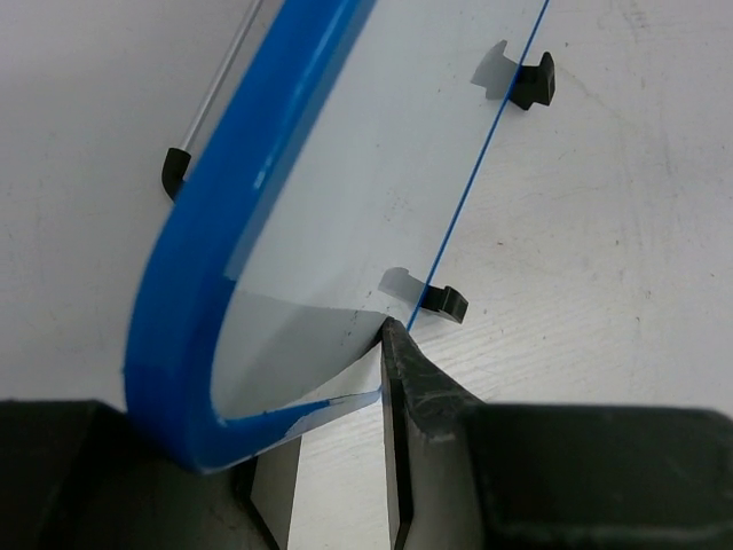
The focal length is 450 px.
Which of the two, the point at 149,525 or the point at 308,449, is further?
the point at 308,449

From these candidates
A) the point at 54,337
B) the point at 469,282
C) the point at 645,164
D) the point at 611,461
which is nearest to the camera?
the point at 611,461

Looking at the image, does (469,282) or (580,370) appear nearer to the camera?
(469,282)

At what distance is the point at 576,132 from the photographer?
0.299m

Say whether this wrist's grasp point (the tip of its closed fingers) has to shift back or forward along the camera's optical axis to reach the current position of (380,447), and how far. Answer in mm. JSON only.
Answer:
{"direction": "forward", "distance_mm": 103}

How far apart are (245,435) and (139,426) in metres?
0.021

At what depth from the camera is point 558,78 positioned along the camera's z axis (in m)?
0.296

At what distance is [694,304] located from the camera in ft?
1.079

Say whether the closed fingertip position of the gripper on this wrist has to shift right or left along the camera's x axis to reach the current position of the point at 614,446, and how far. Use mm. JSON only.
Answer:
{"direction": "right", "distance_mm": 24}

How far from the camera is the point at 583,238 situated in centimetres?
29.9

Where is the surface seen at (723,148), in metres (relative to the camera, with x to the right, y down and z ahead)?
(0.281, -0.101, 0.342)

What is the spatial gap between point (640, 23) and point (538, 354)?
0.820 feet

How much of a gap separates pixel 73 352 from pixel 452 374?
189 mm

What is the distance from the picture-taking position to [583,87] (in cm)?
30.2

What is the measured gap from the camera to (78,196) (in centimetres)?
20.9

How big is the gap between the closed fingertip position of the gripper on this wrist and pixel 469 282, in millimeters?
143

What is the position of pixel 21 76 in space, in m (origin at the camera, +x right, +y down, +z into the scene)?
(-0.153, -0.093, 0.203)

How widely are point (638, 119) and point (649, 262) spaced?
102 mm

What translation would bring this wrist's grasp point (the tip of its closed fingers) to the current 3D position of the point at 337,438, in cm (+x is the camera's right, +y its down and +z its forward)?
(-0.6, 7.0, 9.5)

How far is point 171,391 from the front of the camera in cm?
5.1

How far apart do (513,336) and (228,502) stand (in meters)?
0.231

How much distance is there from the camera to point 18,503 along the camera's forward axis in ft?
0.129

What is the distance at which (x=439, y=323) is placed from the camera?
265mm

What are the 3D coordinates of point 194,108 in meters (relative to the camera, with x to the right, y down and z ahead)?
(-0.083, -0.086, 0.226)

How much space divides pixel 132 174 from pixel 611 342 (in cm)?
31.0

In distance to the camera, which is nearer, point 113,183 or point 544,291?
point 113,183

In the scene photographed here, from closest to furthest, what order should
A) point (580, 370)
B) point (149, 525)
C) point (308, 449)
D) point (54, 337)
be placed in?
point (149, 525)
point (54, 337)
point (308, 449)
point (580, 370)
